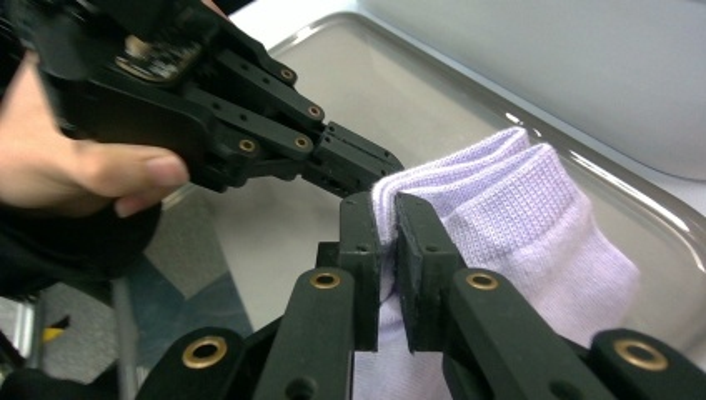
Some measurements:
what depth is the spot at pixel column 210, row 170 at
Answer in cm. 12.9
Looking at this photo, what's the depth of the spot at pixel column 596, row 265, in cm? 9.2
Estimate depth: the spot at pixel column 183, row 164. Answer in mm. 125
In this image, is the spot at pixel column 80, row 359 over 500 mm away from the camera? Yes
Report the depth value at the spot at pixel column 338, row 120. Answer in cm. 23.1
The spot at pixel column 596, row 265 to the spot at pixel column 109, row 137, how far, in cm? 14.9
